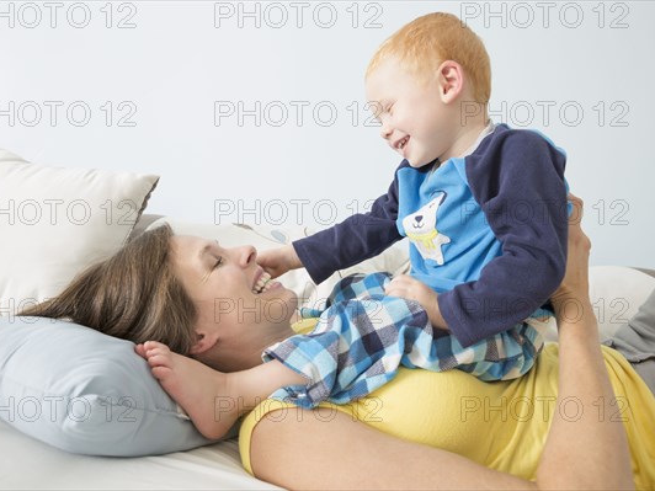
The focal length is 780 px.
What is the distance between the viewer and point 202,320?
4.36ft

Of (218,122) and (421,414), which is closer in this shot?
(421,414)

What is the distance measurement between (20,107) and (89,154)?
32 centimetres

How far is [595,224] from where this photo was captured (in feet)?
8.82

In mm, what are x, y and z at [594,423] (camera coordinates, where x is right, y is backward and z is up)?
(358, -1048, -240)

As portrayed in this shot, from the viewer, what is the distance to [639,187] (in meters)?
2.62

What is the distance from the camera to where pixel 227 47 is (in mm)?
2720

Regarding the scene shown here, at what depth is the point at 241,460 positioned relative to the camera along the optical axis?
1220 mm

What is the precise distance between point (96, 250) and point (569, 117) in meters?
1.58

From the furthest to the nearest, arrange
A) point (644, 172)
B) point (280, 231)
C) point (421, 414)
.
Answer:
1. point (644, 172)
2. point (280, 231)
3. point (421, 414)

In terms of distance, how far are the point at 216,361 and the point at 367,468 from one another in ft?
1.43

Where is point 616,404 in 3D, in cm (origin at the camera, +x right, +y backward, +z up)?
(41, -112, -23)

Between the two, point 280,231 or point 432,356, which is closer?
point 432,356

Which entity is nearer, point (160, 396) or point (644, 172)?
point (160, 396)

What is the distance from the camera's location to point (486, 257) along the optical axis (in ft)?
4.09

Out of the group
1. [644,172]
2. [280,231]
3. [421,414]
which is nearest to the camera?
[421,414]

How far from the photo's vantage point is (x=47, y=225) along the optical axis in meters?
2.06

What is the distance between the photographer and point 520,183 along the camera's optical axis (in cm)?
114

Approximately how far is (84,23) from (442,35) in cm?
191

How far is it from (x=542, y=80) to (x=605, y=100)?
0.71 ft

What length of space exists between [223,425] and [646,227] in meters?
1.91

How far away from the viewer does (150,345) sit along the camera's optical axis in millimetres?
1206

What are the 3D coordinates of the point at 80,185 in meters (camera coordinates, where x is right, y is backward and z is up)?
(-0.67, -2.12, 0.16)
